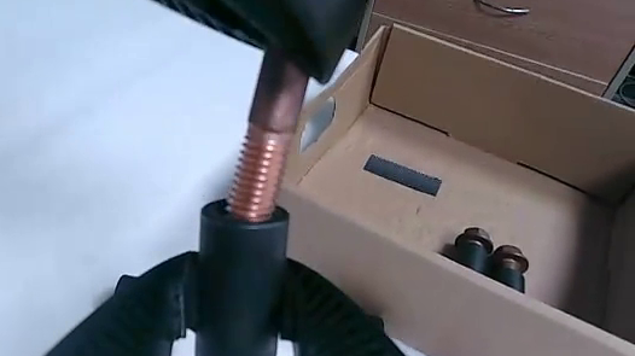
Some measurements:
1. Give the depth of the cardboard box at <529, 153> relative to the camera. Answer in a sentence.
The cardboard box at <529, 153> is at a depth of 37.1 cm.
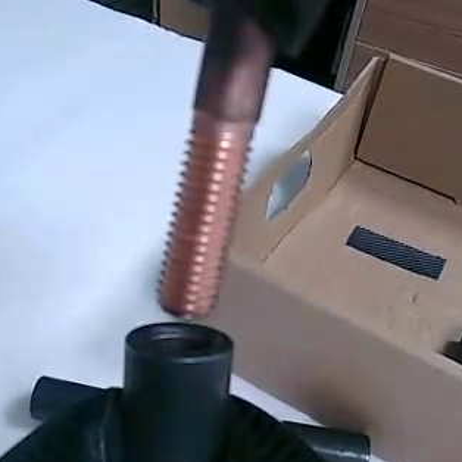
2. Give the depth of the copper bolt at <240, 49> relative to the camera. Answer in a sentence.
The copper bolt at <240, 49> is at a depth of 9.1 cm.
